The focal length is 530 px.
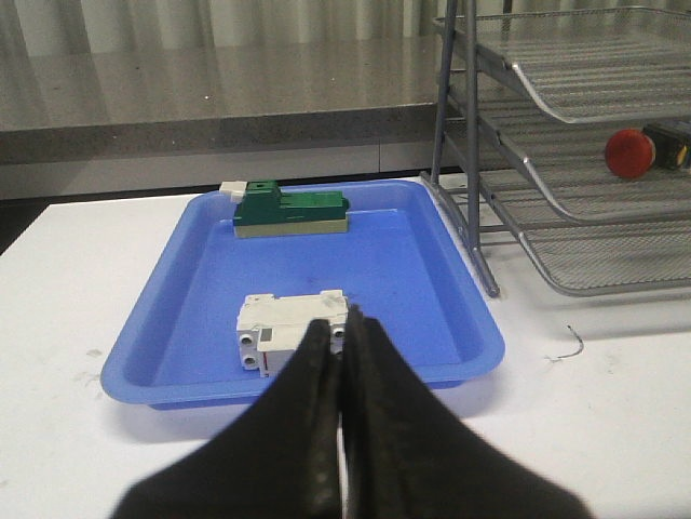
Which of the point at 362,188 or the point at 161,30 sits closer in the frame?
the point at 362,188

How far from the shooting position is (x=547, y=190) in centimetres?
36.0

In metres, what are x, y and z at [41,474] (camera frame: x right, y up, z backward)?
(-0.175, -0.137, -0.306)

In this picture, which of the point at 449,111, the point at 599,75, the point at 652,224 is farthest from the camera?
the point at 449,111

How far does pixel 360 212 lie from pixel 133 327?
0.940 ft

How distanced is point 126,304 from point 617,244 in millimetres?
445

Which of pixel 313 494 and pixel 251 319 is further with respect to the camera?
pixel 251 319

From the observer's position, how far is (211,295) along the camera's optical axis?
46.0 centimetres

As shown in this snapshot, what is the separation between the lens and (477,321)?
36.5 centimetres

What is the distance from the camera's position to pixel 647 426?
317 millimetres

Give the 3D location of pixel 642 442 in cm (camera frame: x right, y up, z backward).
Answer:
(17.1, -11.9, -30.7)

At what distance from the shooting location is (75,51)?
1.180m

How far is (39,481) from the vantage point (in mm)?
302

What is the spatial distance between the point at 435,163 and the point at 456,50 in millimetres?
132

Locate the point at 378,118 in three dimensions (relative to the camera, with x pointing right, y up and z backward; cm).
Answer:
(4.0, 14.5, -65.6)

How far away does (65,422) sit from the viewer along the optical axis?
1.120 feet

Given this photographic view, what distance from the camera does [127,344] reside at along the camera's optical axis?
36.3cm

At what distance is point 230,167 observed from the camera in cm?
67.2

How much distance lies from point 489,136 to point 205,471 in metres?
0.410

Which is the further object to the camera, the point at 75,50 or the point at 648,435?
the point at 75,50

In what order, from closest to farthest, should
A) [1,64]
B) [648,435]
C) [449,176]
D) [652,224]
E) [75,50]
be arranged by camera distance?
[648,435] < [652,224] < [449,176] < [1,64] < [75,50]

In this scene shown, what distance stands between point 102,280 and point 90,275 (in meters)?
0.018

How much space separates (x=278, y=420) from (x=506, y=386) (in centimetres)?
30.7
